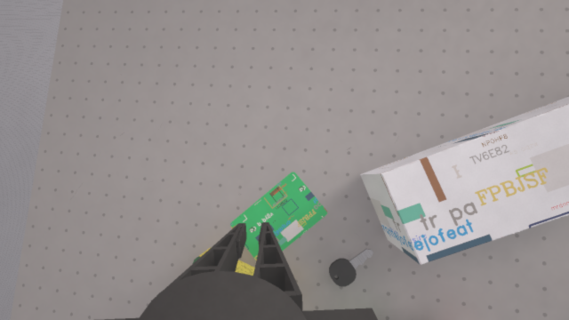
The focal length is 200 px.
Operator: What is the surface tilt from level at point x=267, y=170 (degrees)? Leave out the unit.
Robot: 0
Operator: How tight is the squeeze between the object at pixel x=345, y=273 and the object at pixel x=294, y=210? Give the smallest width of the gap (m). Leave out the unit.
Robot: 0.038
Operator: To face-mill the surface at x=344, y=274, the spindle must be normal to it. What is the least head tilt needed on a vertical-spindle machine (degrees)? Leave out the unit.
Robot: 0
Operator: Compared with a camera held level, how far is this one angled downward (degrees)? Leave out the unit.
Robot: 83
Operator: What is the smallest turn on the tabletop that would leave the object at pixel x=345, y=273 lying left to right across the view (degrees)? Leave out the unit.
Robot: 36
